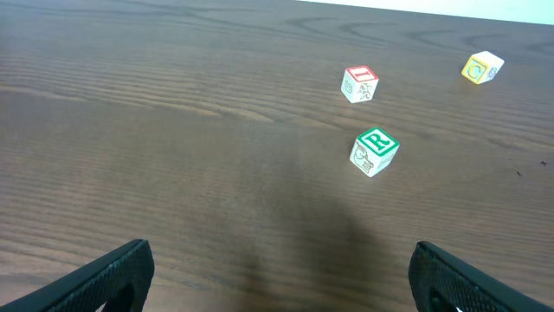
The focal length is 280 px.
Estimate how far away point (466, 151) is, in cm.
30.1
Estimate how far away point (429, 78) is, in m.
0.388
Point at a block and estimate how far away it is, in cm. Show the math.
Location: (376, 146)
Edge pixels: (358, 167), (388, 134)
Size in the image = √((388 − 358)² + (167 − 134)²) = 45 px
Actual size ≈ 4.2 cm
Distance from the camera = focal length × actual size / size in the image = 280 × 4.2 / 45 = 26.1 cm
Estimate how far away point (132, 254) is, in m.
0.085
